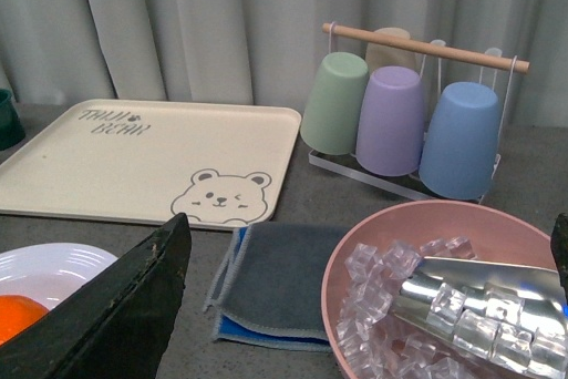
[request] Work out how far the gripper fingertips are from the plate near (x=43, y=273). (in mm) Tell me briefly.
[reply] Roughly 439 mm.
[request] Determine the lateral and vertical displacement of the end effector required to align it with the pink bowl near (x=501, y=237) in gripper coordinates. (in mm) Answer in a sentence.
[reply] The gripper should go 143 mm right and 204 mm down.
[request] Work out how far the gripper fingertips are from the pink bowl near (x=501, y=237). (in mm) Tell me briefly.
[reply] Roughly 322 mm.
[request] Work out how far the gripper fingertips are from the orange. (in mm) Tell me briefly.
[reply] Roughly 374 mm.
